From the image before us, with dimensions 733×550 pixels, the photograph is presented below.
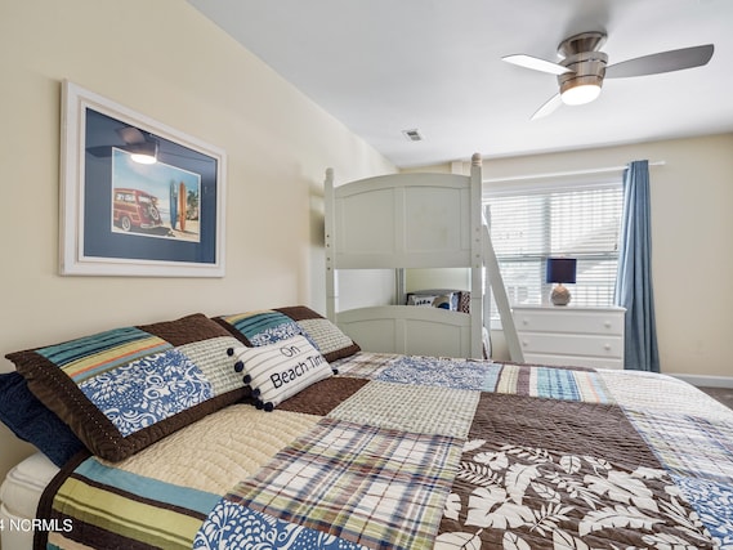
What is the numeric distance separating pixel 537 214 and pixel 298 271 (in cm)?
293

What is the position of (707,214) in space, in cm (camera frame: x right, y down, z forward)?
(327, -58, 353)

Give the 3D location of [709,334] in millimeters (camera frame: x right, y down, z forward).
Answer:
(3313, 574, 3562)

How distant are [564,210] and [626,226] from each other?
23.5 inches

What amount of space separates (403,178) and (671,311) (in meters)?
3.16

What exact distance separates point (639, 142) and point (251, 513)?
14.8ft

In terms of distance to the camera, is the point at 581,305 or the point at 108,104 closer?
the point at 108,104

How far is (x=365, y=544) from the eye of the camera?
658mm

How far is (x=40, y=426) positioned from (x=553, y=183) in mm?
4429

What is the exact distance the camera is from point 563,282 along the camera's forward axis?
11.8 ft

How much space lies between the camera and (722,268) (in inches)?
138

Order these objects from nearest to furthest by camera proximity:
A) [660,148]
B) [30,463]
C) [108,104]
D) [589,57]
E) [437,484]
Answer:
[437,484]
[30,463]
[108,104]
[589,57]
[660,148]

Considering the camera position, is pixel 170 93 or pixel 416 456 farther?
pixel 170 93

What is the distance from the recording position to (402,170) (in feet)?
15.0

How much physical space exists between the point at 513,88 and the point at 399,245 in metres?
1.31

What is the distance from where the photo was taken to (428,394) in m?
1.42

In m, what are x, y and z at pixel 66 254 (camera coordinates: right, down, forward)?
(-0.99, -0.07, 1.23)

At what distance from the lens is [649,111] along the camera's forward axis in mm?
2897

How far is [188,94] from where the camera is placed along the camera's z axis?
1731mm

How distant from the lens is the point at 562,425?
113 cm

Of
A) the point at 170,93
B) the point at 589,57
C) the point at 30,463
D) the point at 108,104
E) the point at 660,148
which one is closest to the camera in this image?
the point at 30,463

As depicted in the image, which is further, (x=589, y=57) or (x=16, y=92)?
(x=589, y=57)

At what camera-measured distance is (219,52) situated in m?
1.91
